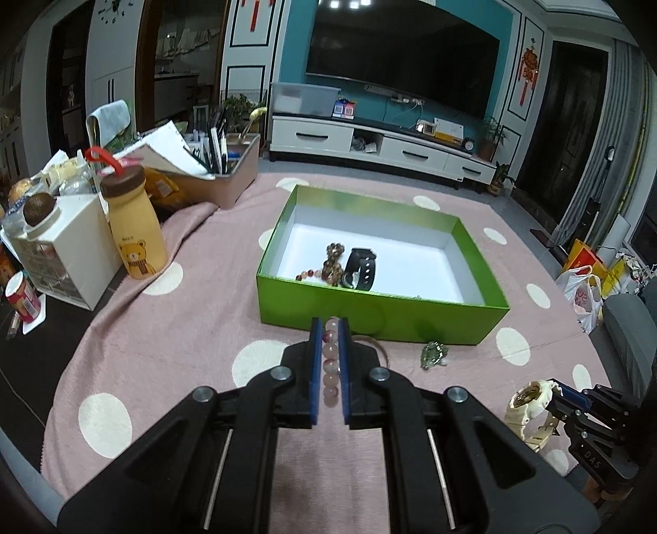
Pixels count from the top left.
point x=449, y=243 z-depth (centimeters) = 40.5
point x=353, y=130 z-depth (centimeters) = 169.4
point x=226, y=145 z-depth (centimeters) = 45.4
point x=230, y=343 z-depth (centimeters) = 23.7
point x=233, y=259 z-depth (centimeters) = 33.2
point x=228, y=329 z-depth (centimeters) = 24.9
